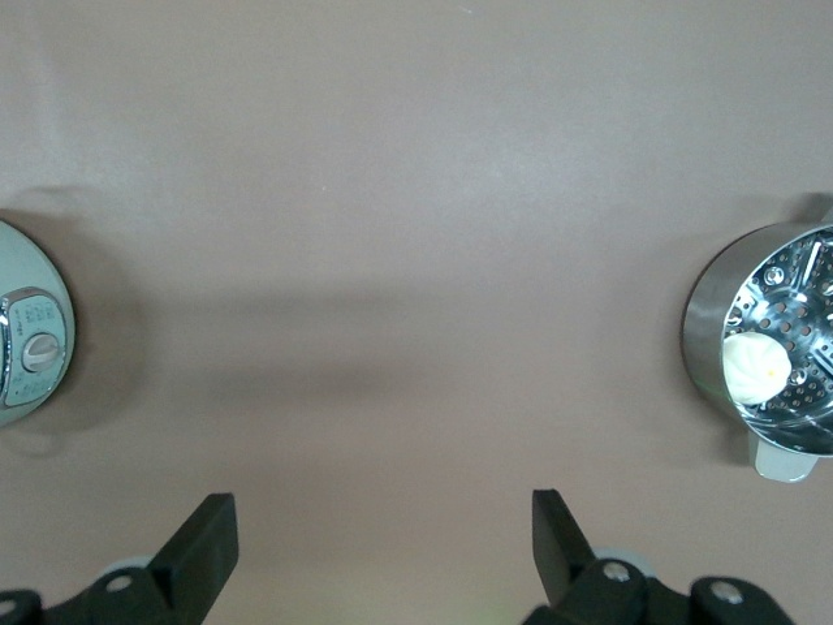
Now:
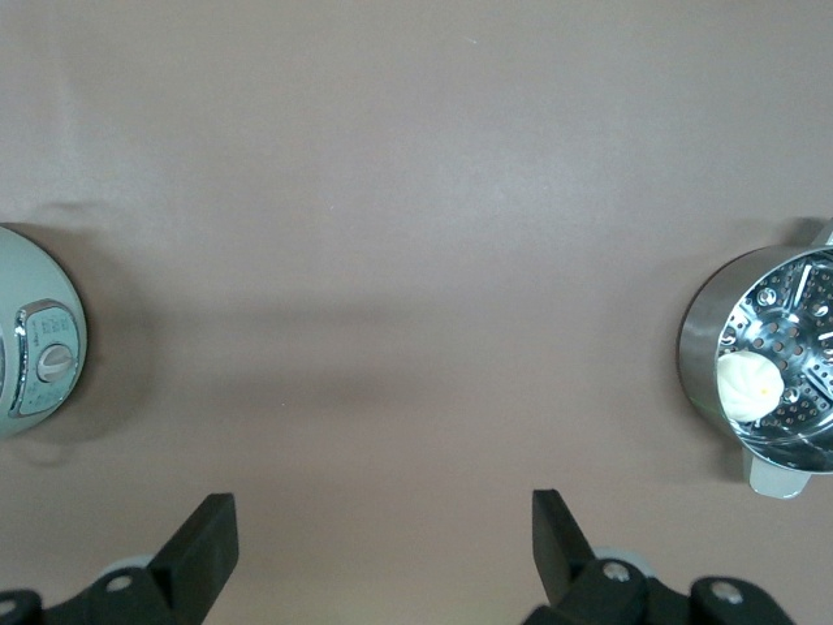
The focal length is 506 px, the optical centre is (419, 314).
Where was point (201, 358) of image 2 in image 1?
[192, 346]
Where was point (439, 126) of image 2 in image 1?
[433, 102]
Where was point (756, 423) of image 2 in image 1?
[762, 406]
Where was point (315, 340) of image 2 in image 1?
[309, 326]
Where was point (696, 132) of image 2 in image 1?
[702, 104]
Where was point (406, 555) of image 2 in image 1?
[406, 543]
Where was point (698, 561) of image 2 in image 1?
[702, 546]
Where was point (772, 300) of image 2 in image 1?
[779, 279]
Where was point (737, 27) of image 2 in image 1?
out of view
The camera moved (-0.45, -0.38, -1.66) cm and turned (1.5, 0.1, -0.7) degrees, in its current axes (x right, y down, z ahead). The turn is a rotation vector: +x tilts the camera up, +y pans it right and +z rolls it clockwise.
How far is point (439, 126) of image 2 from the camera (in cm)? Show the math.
In image 1: (433, 102)
Lens distortion: small
With the camera's turn undone = (433, 102) rotated by (-1.5, -0.1, 0.7) degrees = (434, 118)
Disparity in y = 118 - 126 = -8 px, too small to triangulate
Depth by eye ≈ 54.9 cm
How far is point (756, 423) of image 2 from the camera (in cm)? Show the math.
In image 1: (762, 406)
Lens distortion: small
With the camera's turn undone = (762, 406) rotated by (-1.5, -0.1, 0.7) degrees = (761, 424)
Disparity in x = 761 - 756 = 5 px, too small to triangulate
Depth by eye ≈ 57.9 cm
